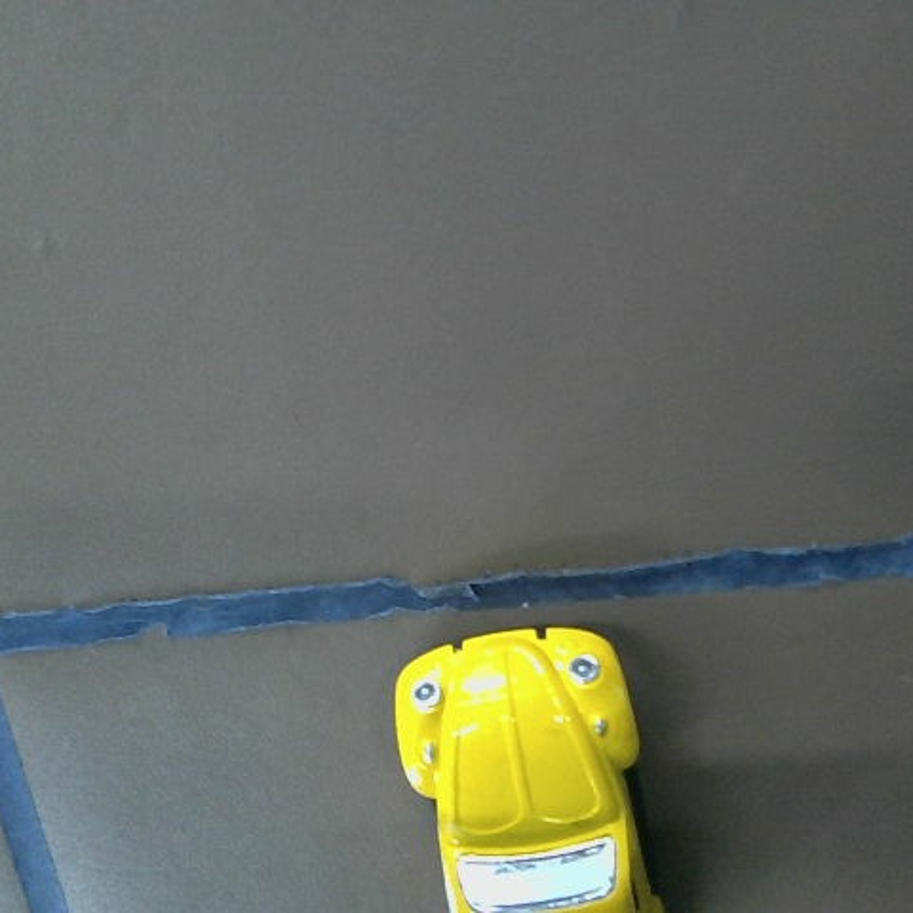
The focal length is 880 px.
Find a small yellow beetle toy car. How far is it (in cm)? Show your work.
Pixel: (514, 723)
Endpoints: (422, 793), (631, 765)
Apparent size = sqrt((631 - 422)**2 + (793 - 765)**2) = 211 px
Real size ~ 4.2 cm
Distance = focal length * real size / apparent size = 880 * 4.2 / 211 = 17.5 cm
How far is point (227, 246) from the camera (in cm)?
17.0
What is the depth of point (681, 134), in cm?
16.0
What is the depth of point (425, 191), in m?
0.165
